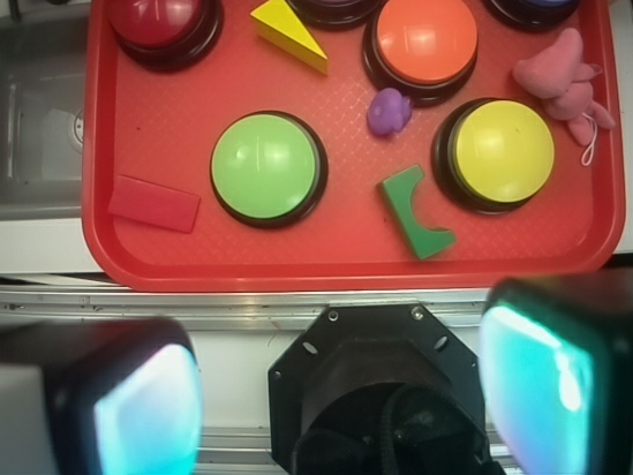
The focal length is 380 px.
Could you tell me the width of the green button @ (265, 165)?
about 78 mm
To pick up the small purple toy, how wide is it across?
about 30 mm
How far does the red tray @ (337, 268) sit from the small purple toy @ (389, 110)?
about 120 mm
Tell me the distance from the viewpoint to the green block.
about 259 mm
